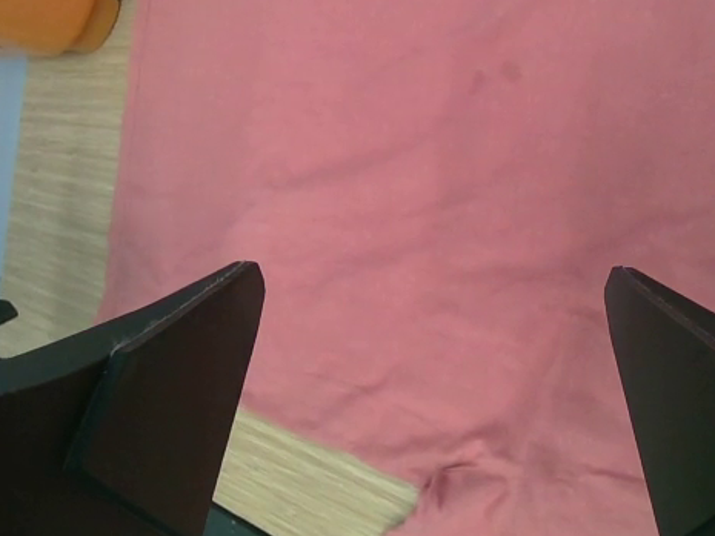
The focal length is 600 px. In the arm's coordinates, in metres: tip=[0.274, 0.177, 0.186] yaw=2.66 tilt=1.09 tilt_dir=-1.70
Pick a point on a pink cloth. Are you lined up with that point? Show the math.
Pink cloth: at (449, 77)
Where the gripper would land, going straight down: (630, 278)
Gap right in the picture ≈ -0.100 m
Gap up in the picture ≈ 0.115 m
Picture right, in the arm's axes = (cos(yaw), sin(yaw)) = (cos(2.66), sin(2.66)) = (-0.886, 0.463)
Picture up, in the arm's axes = (-sin(yaw), cos(yaw)) = (-0.463, -0.886)
Move = gap right × picture right + gap up × picture up = -0.100 × (-0.886, 0.463) + 0.115 × (-0.463, -0.886) = (0.035, -0.148) m
New position = tip + move = (0.274, 0.177) + (0.035, -0.148) = (0.309, 0.029) m
Length of the move = √(0.035² + (-0.148)²) = 0.152 m
Lined up (within 0.02 m)? 0.152 ≥ 0.02, so no
